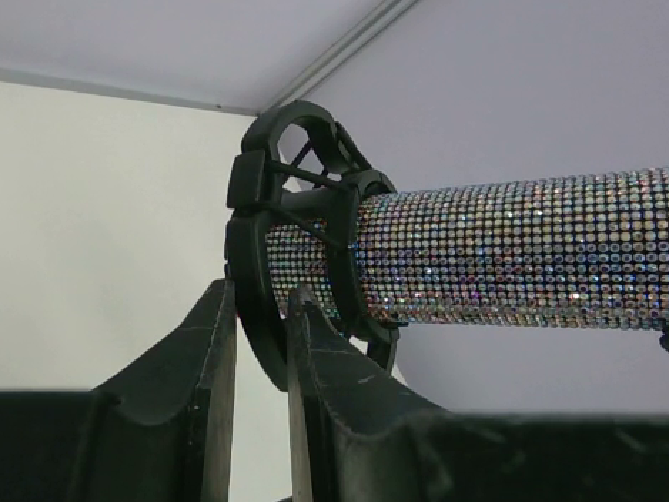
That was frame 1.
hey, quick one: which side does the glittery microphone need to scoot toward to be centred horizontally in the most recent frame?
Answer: left
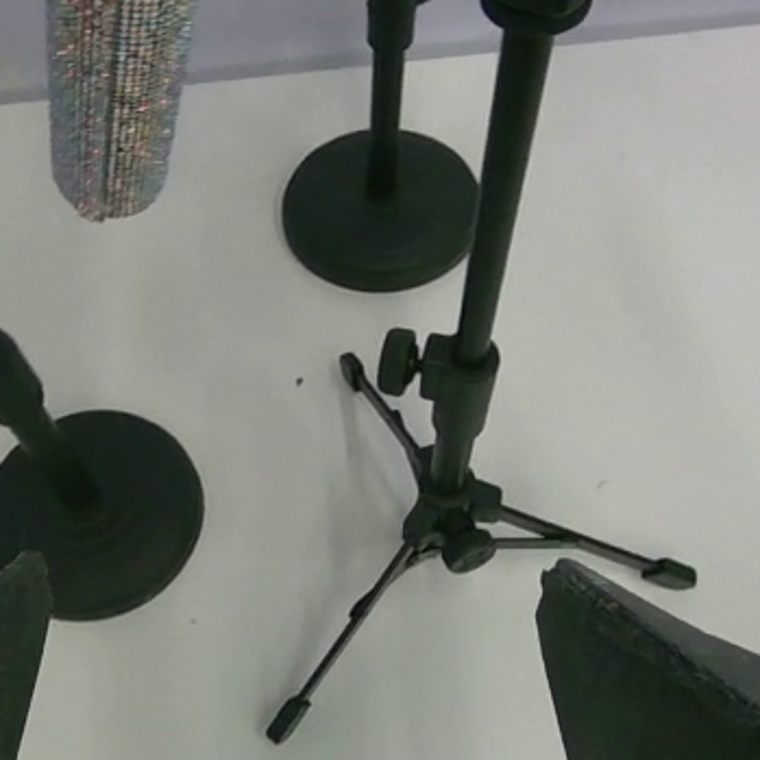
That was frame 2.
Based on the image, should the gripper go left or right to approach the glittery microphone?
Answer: left
